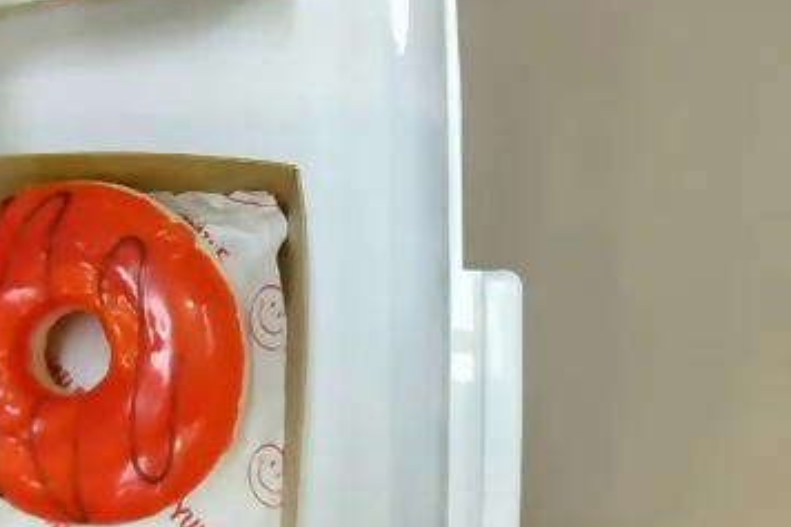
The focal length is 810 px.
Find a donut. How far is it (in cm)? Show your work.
Pixel: (112, 452)
Endpoints: (84, 183), (84, 523)
Size in pixels = 523 - 183 = 340 px
Real size ≈ 8.8 cm
Depth = focal length × real size / size in pixels = 810 × 8.8 / 340 = 21.0 cm
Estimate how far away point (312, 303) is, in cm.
22.8
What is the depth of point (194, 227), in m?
0.21
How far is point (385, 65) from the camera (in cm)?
22.7
